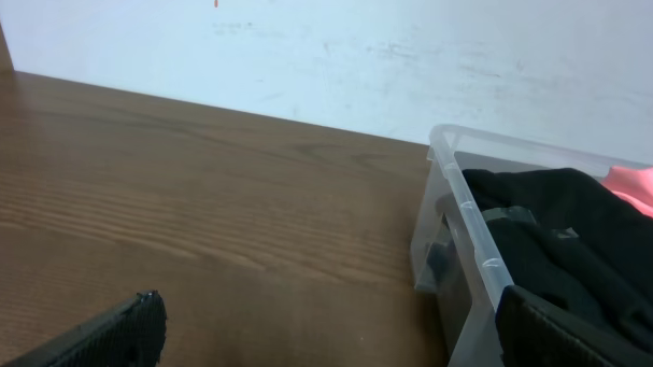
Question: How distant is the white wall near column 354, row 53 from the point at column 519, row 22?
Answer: approximately 9.5 in

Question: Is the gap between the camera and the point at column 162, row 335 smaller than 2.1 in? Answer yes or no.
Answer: no

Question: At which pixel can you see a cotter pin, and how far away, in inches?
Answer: not visible

